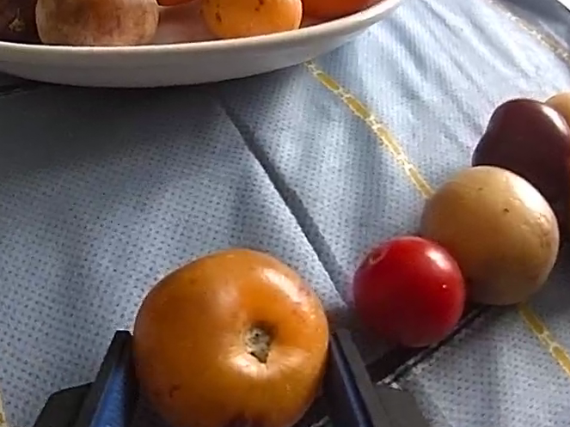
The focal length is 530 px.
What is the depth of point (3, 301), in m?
0.143
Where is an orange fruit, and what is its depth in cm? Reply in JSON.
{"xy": [230, 350], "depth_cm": 10.4}
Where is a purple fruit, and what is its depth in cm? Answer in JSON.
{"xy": [524, 149], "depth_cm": 15.6}
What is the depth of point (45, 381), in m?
0.130
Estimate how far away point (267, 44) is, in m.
0.164
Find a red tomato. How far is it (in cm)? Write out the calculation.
Position in the image: (408, 290)
Edge pixels: (390, 343), (429, 240)
Size in pixels = √((429 - 390)² + (343 - 240)²) = 110 px
True size ≈ 2.9 cm
Distance from the camera = focal length × true size / size in pixels = 530 × 2.9 / 110 = 14.0 cm
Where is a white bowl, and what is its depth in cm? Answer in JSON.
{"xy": [151, 67], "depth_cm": 16.4}
